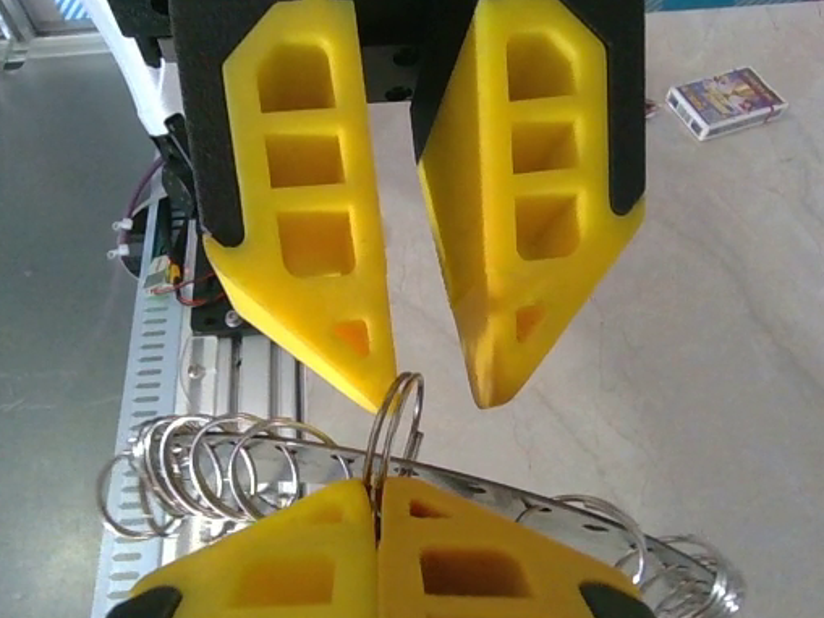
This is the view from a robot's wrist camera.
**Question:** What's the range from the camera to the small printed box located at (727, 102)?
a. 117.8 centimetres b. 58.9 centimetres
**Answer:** b.

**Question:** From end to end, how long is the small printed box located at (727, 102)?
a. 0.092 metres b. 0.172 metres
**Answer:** a.

